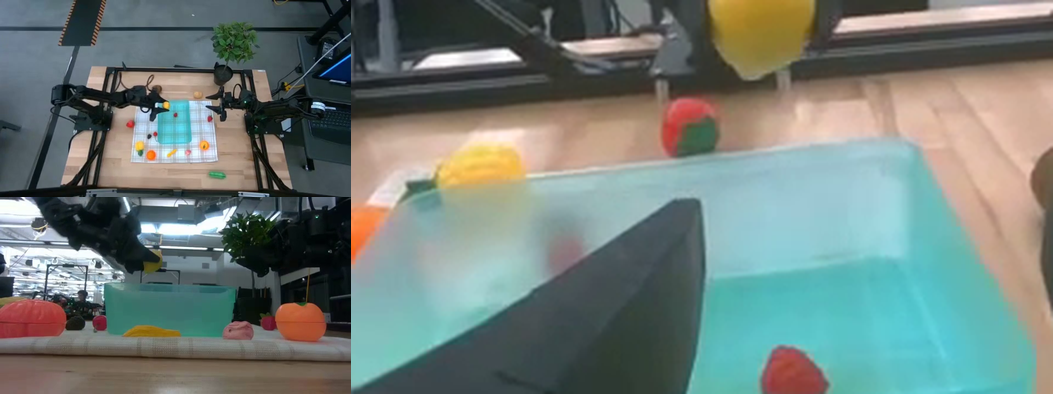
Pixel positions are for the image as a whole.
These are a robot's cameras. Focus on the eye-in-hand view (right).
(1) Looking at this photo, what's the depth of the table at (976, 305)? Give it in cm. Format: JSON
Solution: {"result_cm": 29.0}
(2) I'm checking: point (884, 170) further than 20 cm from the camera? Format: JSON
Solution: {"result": true}
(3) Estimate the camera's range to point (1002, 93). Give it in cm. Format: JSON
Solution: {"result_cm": 60.3}
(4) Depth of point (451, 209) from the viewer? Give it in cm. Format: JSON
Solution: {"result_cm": 40.5}
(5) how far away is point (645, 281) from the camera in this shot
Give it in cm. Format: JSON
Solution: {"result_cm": 8.1}
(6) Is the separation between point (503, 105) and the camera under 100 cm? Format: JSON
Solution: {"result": true}
